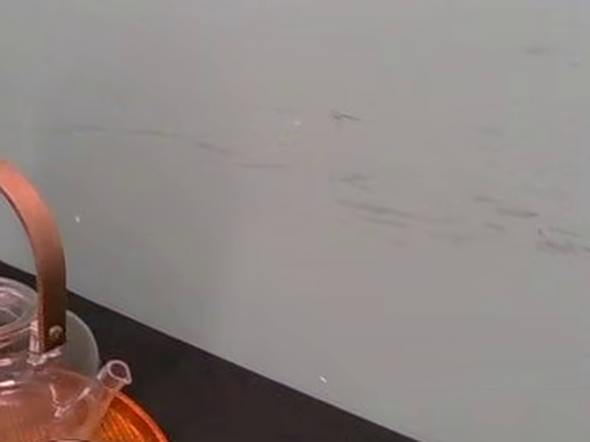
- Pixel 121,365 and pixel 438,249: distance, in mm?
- 224mm
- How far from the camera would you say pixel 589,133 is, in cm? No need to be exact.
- 37cm
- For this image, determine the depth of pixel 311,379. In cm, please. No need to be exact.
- 50cm
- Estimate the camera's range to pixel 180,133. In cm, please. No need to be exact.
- 54cm
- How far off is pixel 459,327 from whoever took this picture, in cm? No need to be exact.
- 43cm
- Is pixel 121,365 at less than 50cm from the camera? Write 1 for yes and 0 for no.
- 1
